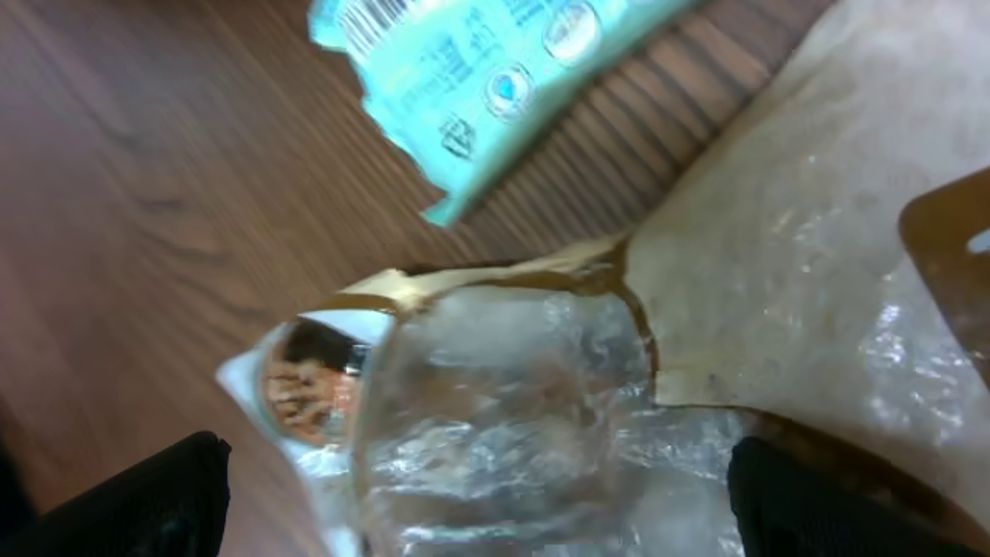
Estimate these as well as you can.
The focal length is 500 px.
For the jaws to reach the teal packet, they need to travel 0.5 cm to the left, 6.7 cm up and 6.3 cm forward.
